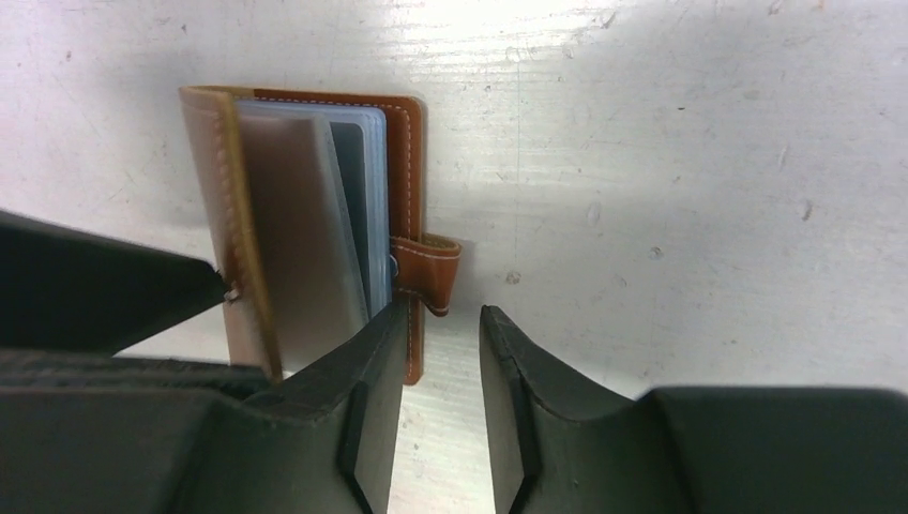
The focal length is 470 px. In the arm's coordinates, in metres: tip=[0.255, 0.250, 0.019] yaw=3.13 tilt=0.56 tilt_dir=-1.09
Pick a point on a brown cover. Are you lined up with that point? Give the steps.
Brown cover: at (426, 254)
Where the gripper would land: (445, 305)
Offset right in the image ≈ -0.005 m
Offset up in the image ≈ 0.019 m
Image right, in the arm's axes = (cos(yaw), sin(yaw)) = (cos(3.13), sin(3.13)) = (-1.000, 0.012)
Image up, in the arm's axes = (-sin(yaw), cos(yaw)) = (-0.012, -1.000)
Move = offset right * image right + offset up * image up = -0.005 * (-1.000, 0.012) + 0.019 * (-0.012, -1.000) = (0.005, -0.019) m
Goal = tip + move = (0.255, 0.250) + (0.005, -0.019) = (0.260, 0.231) m
Distance to move = sqrt(0.005^2 + (-0.019)^2) = 0.01965 m
Lined up (within 0.02 m)? 0.01965 < 0.02, so yes
